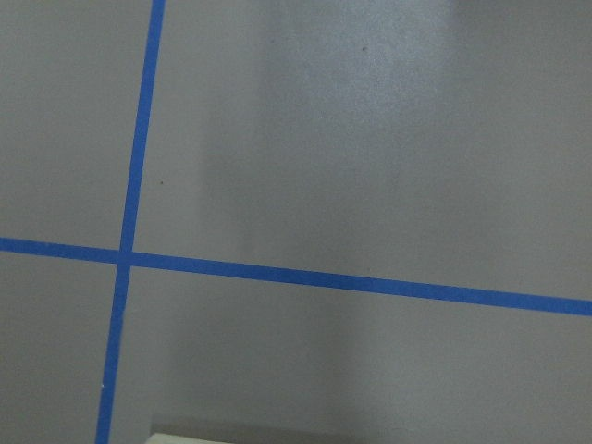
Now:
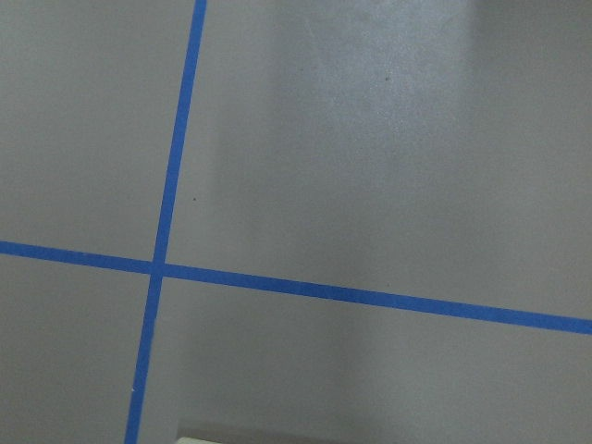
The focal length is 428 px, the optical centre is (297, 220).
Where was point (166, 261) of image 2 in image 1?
[134, 249]
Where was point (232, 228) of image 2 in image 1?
[203, 212]
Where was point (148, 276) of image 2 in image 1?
[114, 265]
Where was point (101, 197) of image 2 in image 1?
[62, 183]
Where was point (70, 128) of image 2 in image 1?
[26, 109]
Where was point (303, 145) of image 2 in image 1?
[277, 122]
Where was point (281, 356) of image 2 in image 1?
[259, 346]
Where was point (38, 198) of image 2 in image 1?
out of view
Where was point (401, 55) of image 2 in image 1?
[379, 22]
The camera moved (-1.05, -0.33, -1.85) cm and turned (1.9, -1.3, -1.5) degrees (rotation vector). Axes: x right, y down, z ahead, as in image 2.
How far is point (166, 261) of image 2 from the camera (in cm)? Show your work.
In image 1: (134, 249)
Lens distortion: small
Corrected for the turn = (134, 249) rotated by (-1.9, 1.3, 1.5) degrees = (144, 259)
Shift in x = 144 - 166 = -22 px
Pixels from centre = 144 - 297 = -153 px
Depth = (focal length · move right - pixels from centre · move ahead) / shift = (428 · (-1.05) - (-153) · (-1.85)) / (-22) = (-449.4 - 283.05) / (-22) = -732.45 / (-22) = 33.3 cm
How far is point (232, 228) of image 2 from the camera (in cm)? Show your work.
In image 1: (203, 212)
Lens distortion: small
Corrected for the turn = (203, 212) rotated by (-1.9, 1.3, 1.5) degrees = (213, 224)
Shift in x = 213 - 232 = -19 px
Pixels from centre = 213 - 297 = -84 px
Depth = (focal length · move right - pixels from centre · move ahead) / shift = (428 · (-1.05) - (-84) · (-1.85)) / (-19) = (-449.4 - 155.4) / (-19) = -604.8 / (-19) = 31.8 cm
